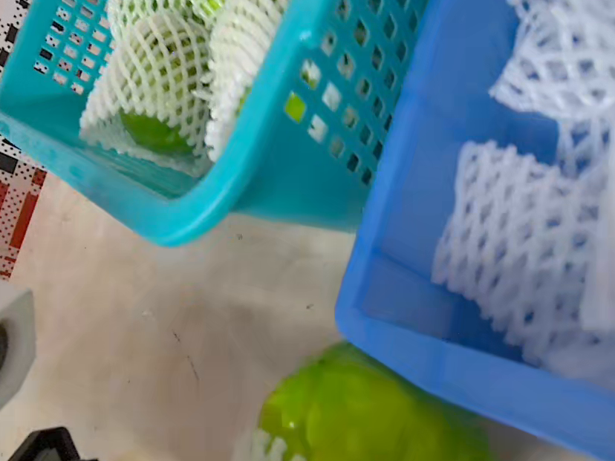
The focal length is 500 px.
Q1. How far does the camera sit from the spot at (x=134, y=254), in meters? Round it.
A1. Approximately 0.39 m.

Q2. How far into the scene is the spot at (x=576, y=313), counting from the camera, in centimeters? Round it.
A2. Approximately 14 cm.

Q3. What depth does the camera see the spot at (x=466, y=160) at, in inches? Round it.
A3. Approximately 7 in.

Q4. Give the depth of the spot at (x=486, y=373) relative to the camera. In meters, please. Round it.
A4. Approximately 0.12 m.

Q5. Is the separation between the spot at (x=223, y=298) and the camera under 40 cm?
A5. Yes.

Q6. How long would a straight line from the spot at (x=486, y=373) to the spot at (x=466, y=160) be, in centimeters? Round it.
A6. Approximately 8 cm.

